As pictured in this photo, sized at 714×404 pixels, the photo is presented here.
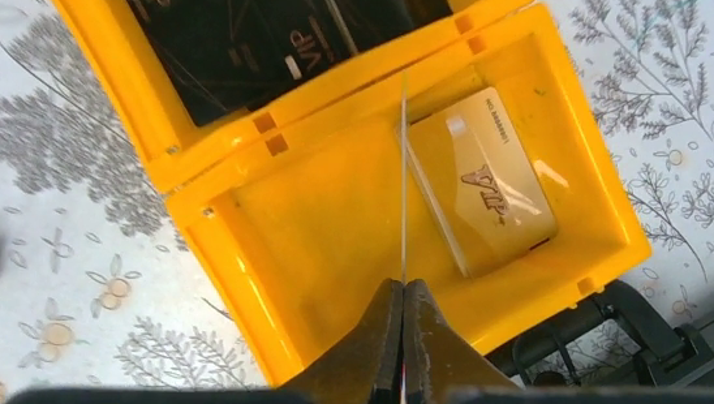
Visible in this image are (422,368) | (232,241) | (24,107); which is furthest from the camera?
(24,107)

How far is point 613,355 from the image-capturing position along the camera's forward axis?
0.981ft

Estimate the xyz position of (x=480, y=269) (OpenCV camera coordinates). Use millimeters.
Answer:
(65, 35, 292)

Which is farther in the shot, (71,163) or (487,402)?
(71,163)

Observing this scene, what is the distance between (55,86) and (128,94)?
0.199ft

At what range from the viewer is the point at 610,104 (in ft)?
1.02

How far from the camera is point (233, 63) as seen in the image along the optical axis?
0.28m

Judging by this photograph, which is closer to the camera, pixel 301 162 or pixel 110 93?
pixel 110 93

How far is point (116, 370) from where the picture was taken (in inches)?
11.44

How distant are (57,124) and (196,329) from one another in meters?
0.12

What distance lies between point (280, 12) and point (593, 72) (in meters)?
0.17

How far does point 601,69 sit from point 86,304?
0.987 ft

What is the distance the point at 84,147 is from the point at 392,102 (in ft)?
0.53

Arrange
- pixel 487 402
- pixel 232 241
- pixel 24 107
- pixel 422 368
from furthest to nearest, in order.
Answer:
pixel 24 107 > pixel 232 241 > pixel 422 368 > pixel 487 402

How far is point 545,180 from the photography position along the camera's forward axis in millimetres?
285

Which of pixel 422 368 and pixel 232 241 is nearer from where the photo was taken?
pixel 422 368

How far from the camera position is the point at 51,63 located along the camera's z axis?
28.5cm

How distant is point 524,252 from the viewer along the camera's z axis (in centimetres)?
29.4

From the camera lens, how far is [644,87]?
0.31 metres

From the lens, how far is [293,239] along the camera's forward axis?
0.970ft

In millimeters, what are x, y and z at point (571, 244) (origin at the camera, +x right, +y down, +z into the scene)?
(107, 21, 271)

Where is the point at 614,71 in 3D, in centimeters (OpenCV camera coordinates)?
(14.7, -7.5, 31.2)
